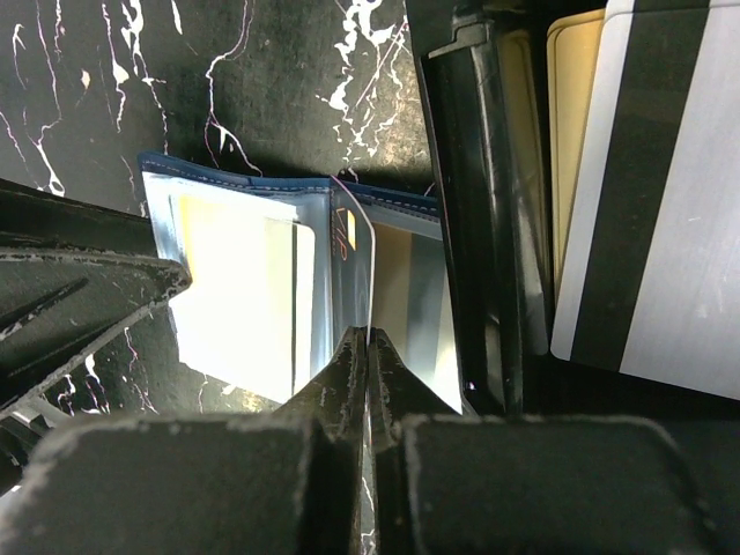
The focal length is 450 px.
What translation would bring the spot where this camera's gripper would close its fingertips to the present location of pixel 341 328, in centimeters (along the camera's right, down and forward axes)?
(-1.1, -0.1, 2.9)

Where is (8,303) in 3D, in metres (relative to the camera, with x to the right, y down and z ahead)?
(-0.117, 0.007, 0.143)

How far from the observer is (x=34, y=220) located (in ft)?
0.554

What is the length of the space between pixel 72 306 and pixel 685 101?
0.185 meters

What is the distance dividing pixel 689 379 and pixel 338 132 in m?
0.124

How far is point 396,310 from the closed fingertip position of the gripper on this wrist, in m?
0.021

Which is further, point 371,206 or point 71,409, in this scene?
point 71,409

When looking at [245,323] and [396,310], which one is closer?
[396,310]

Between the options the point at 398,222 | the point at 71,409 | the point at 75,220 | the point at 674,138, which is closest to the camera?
the point at 674,138

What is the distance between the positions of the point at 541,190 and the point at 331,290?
0.093 meters

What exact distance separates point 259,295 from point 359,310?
4.9cm

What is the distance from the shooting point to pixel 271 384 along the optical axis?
207mm

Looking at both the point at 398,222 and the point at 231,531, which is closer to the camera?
the point at 231,531

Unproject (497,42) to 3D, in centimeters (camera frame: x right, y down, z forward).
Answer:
(2.4, -4.6, 8.7)

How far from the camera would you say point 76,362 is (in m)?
0.160

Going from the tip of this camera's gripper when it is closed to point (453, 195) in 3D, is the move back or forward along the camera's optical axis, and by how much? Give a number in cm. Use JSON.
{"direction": "back", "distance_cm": 4.1}

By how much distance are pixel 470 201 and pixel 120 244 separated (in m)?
0.155

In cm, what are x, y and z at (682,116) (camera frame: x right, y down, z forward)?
(6.3, -3.4, 9.2)

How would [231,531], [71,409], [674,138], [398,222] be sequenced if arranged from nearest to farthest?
[231,531], [674,138], [398,222], [71,409]

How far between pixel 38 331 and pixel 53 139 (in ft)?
0.356

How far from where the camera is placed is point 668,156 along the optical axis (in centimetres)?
9.6

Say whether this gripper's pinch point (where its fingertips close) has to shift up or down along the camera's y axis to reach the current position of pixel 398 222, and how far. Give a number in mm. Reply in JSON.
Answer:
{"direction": "up", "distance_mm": 39}

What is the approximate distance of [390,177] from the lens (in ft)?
0.490

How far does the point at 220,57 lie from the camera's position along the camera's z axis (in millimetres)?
156

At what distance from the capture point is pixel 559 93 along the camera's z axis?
0.100 metres

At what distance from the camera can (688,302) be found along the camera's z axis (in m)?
0.107

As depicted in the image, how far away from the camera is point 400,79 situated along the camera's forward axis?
0.441 feet
